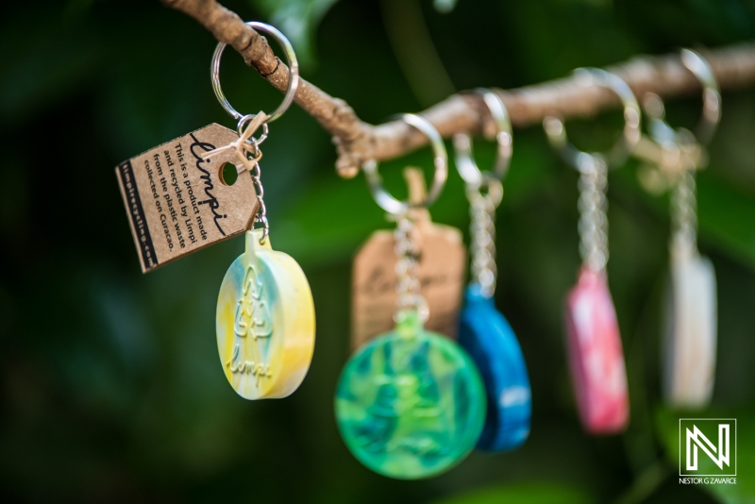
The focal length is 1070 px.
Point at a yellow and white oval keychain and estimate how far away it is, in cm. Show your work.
Location: (262, 280)
Edge pixels: (254, 23), (268, 396)
Span in pixels = √((268 - 254)² + (396 - 23)²) = 373 px
Actual span ≈ 8.8 cm
Distance from the camera = focal length × actual span / span in pixels = 1070 × 8.8 / 373 = 25.2 cm
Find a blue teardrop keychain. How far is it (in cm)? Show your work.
Location: (482, 305)
Edge pixels: (479, 92), (502, 449)
Span in pixels = √((502 - 479)² + (449 - 92)²) = 358 px
Actual span ≈ 10.0 cm
Distance from the camera = focal length × actual span / span in pixels = 1070 × 10.0 / 358 = 29.9 cm
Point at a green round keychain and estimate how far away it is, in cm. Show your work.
Location: (409, 369)
Edge pixels: (409, 114), (409, 477)
Span in pixels = 477 - 114 = 363 px
Actual span ≈ 9.4 cm
Distance from the camera = focal length × actual span / span in pixels = 1070 × 9.4 / 363 = 27.7 cm
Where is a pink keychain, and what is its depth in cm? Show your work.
Location: (592, 276)
Edge pixels: (595, 69), (597, 431)
Span in pixels = √((597 - 595)² + (431 - 69)²) = 362 px
Actual span ≈ 11.0 cm
Distance from the camera = focal length × actual span / span in pixels = 1070 × 11.0 / 362 = 32.5 cm
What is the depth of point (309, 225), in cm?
37.1
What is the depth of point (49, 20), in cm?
42.0
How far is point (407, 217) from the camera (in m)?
0.298
